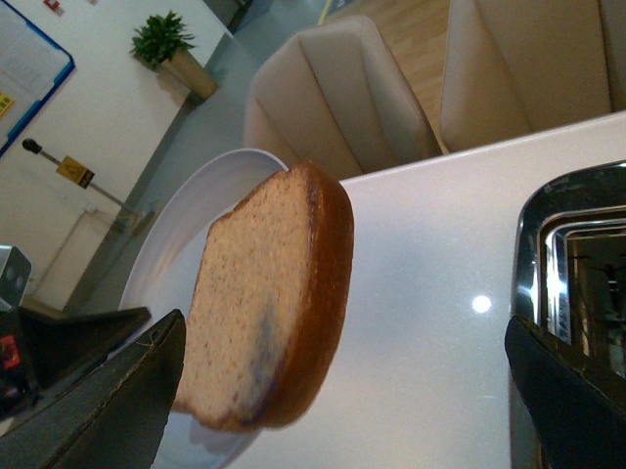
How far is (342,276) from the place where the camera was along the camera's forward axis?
0.122 m

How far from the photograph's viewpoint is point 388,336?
1.655ft

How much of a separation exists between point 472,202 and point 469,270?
0.106 m

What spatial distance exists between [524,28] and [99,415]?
0.727 meters

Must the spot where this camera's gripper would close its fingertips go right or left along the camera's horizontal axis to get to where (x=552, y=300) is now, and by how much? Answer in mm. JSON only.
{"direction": "right", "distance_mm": 138}

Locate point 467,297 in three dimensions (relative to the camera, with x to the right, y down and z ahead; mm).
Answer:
(187, 71, 470)

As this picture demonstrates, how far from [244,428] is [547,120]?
0.725 metres

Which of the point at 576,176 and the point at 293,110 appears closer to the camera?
the point at 576,176

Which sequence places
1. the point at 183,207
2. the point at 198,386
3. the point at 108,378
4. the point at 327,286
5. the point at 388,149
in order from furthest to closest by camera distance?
the point at 388,149
the point at 183,207
the point at 198,386
the point at 327,286
the point at 108,378

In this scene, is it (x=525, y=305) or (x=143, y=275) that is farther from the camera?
(x=143, y=275)

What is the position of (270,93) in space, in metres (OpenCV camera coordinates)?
(-0.097, -0.331, 0.882)

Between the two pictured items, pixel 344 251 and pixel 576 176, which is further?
pixel 576 176

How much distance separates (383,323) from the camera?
0.519 m

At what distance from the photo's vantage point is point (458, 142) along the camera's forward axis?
62.1cm

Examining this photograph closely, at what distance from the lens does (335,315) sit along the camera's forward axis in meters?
0.117

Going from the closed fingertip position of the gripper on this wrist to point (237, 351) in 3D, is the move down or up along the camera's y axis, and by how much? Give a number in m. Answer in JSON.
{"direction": "down", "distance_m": 0.021}

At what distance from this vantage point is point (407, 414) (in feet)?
1.437

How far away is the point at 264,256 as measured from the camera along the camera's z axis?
155 millimetres

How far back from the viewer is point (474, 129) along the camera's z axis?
24.09 inches

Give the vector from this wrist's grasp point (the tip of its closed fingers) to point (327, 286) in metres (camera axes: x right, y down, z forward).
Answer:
(-0.004, -0.008, 0.017)

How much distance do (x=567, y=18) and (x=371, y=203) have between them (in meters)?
0.402

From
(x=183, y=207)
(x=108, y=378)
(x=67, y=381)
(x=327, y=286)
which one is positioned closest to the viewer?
(x=108, y=378)

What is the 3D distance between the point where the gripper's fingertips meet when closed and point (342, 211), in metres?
0.046

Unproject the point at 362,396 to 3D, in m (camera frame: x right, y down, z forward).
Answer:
(0.061, 0.196, 0.482)

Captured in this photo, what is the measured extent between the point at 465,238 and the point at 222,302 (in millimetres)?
413

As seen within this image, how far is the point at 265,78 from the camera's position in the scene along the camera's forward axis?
2.881ft

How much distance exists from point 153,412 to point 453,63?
0.658 m
